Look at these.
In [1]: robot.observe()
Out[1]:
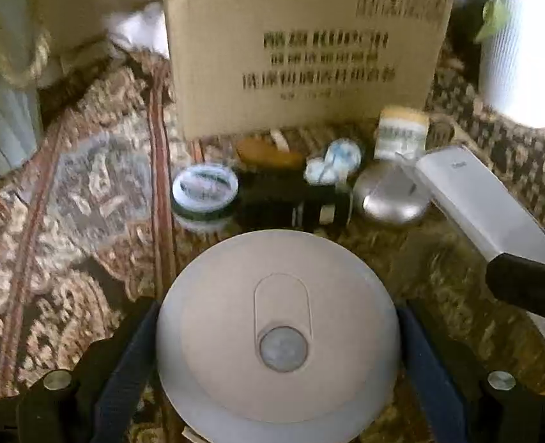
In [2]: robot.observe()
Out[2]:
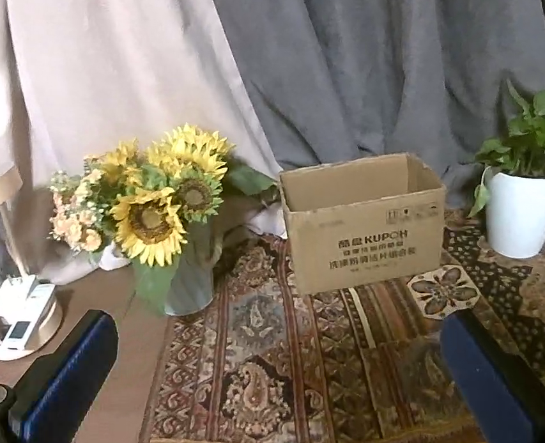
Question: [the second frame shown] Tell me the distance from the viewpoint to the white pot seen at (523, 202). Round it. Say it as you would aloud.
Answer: fifty-one centimetres

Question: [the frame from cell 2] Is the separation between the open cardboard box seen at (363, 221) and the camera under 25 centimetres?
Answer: nope

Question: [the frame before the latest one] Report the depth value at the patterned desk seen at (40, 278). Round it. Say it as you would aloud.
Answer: twenty-two centimetres

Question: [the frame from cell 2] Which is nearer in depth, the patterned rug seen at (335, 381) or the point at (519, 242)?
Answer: the patterned rug seen at (335, 381)

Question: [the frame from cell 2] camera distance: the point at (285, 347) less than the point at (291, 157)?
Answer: yep

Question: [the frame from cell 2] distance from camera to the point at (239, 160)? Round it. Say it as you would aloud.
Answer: sixty-six centimetres

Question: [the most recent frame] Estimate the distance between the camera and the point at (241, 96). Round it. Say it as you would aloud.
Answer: sixty-seven centimetres

